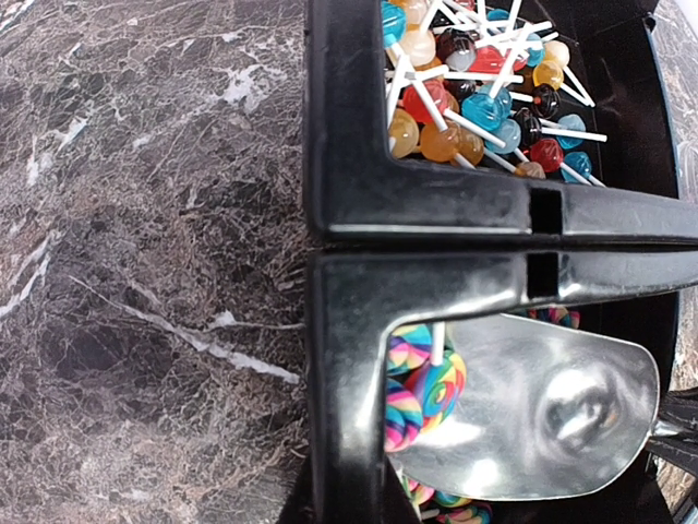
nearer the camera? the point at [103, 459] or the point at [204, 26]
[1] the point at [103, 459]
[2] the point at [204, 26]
1

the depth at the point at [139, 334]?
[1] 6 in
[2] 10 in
1

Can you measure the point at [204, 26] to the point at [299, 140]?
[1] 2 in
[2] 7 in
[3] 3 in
3

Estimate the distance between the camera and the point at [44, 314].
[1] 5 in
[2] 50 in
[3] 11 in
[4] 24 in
1

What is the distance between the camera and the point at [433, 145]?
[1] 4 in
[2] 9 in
1

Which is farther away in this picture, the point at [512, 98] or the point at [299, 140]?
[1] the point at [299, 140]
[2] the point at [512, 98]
1

